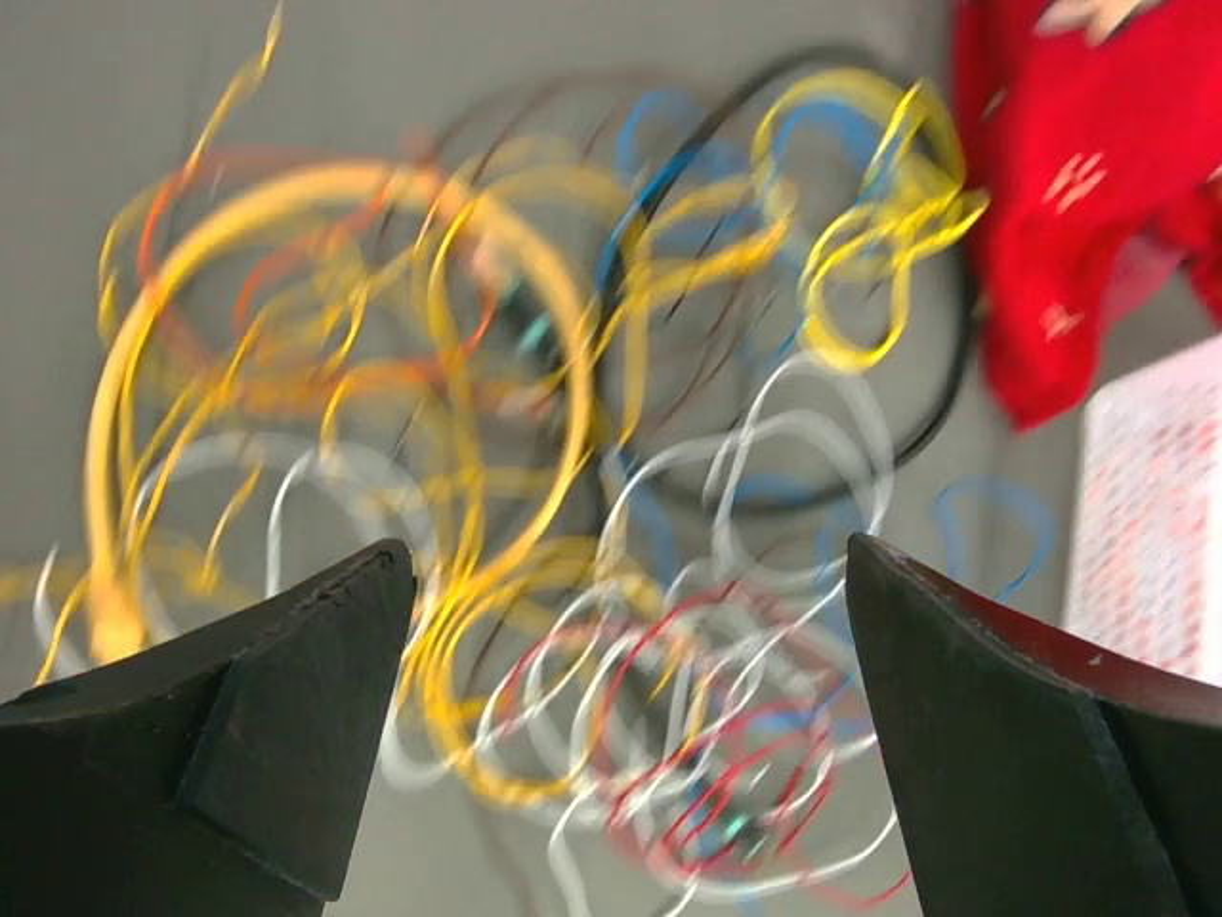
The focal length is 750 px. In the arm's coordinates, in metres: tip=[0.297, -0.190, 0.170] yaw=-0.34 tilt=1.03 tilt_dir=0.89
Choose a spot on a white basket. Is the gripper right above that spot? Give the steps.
White basket: at (1142, 600)
Where the gripper would land: (440, 536)
Offset right in the image ≈ 0.364 m
Offset up in the image ≈ -0.041 m
Image right, in the arm's axes = (cos(yaw), sin(yaw)) = (cos(-0.34), sin(-0.34)) = (0.943, -0.333)
Image up, in the arm's axes = (-sin(yaw), cos(yaw)) = (0.333, 0.943)
Move = offset right × image right + offset up × image up = 0.364 × (0.943, -0.333) + (-0.041) × (0.333, 0.943) = (0.330, -0.160) m
Goal = tip + move = (0.297, -0.190) + (0.330, -0.160) = (0.627, -0.350) m
Distance to move = √(0.330² + (-0.160)²) = 0.367 m
Lined up (within 0.02 m)? 0.367 ≥ 0.02, so no
